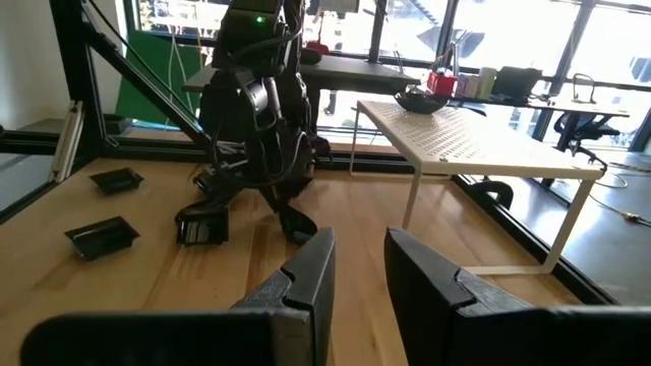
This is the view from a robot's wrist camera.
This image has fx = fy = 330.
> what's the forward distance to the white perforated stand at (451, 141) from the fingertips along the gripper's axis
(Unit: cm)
32.4 cm or so.
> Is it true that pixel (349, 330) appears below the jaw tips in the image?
Yes.
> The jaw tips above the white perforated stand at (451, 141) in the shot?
No.
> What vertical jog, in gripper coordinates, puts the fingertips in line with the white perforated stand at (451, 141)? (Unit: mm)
The gripper should go 44 mm down.
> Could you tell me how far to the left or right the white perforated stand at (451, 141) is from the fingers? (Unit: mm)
Looks like 142 mm to the right.
